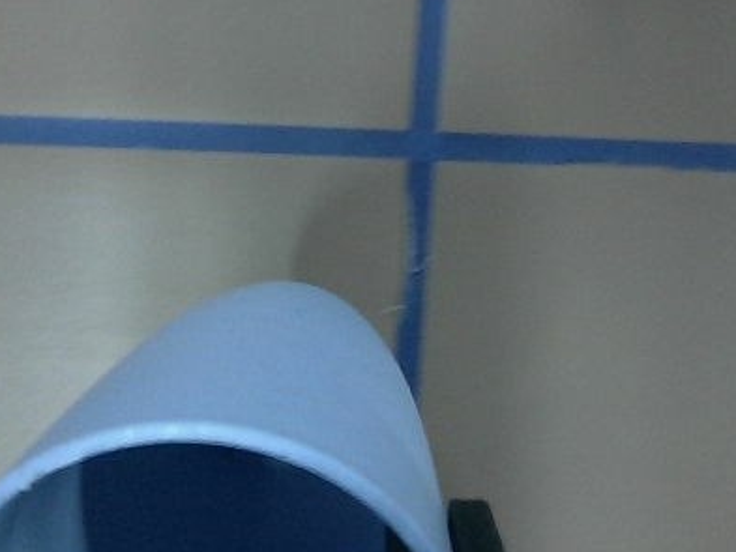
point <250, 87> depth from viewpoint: 12 inches
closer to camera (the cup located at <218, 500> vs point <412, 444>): Point <412, 444>
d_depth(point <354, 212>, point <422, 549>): 7 inches
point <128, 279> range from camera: 12 inches
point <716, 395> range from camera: 12 inches
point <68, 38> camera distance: 12 inches
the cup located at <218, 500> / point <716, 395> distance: 7 inches
